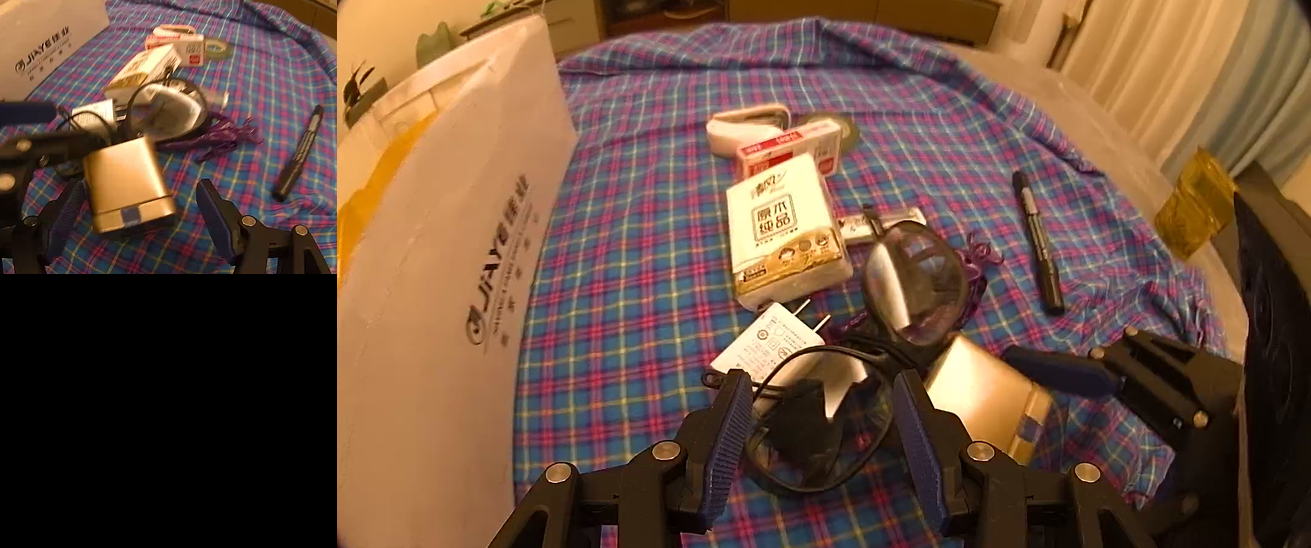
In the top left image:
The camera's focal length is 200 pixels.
Measure how far the black marker near x=299, y=151 and pixel x=62, y=84 are from each other.
They're about 28.2 cm apart.
From the camera, how far is the black marker near x=299, y=151?
I'd estimate 15.2 cm.
Using depth, how far is the gold power bank near x=126, y=185 from the tape roll near x=218, y=49?
Roughly 22.4 cm.
Is the camera more than 4.6 cm away from the gold power bank near x=126, y=185?
yes
From the camera's point of view, which is nearer: pixel x=217, y=267 or the tape roll near x=218, y=49?
Pixel x=217, y=267 sits closer.
Give me the range from the camera to the purple ribbon near x=220, y=136.
About 16.2 cm.
